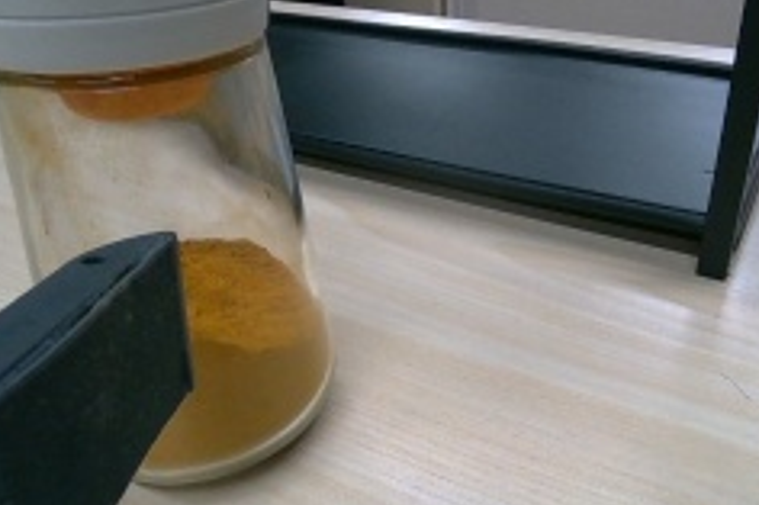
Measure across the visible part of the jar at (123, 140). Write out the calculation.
Actual size ≈ 5.8 cm
Edges: (11, 171), (277, 98)
Size in pixels = √((277 - 11)² + (171 - 98)²) = 276 px
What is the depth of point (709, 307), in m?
0.255
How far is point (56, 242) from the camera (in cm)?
15.0
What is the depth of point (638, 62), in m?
0.467
